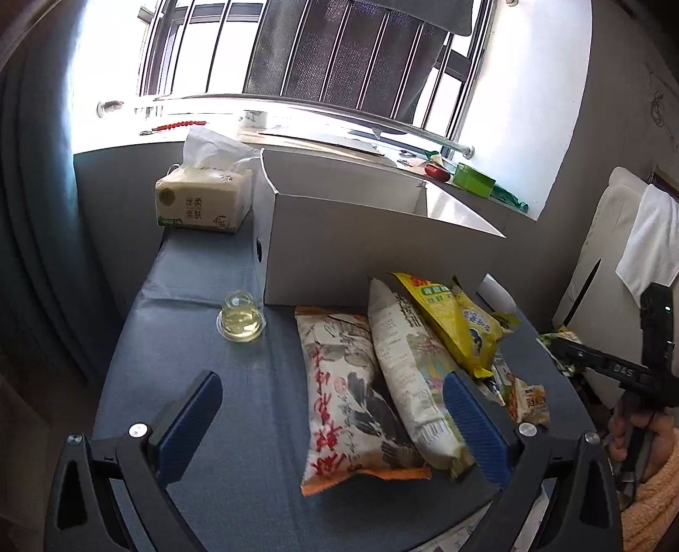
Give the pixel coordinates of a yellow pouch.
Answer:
(461, 324)

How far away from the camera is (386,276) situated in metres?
0.261

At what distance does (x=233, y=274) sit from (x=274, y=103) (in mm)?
682

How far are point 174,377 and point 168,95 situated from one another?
2.898 ft

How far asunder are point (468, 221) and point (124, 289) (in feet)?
2.321

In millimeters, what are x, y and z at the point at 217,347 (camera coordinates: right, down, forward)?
(-105, 60, 209)

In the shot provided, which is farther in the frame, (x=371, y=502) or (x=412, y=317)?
(x=412, y=317)

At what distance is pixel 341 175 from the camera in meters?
0.398

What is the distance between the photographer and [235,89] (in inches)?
25.63

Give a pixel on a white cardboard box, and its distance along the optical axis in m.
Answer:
(339, 241), 0.235 m

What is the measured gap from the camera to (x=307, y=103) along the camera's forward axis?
72.4 centimetres

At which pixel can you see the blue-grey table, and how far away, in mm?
(234, 385), 185 mm

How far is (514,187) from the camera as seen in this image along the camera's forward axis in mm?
713

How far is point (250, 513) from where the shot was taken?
10.9cm

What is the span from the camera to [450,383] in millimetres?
97

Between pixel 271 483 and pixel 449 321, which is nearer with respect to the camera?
pixel 271 483

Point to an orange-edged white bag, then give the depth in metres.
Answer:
(348, 394), 0.156 metres

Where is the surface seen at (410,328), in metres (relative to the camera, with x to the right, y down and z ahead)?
(0.053, 0.039, 0.193)

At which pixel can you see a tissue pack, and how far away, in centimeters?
[205, 202], 32.6 centimeters

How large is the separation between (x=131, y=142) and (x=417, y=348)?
1.791ft

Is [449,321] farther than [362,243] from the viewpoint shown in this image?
No

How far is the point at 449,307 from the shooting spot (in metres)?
0.215
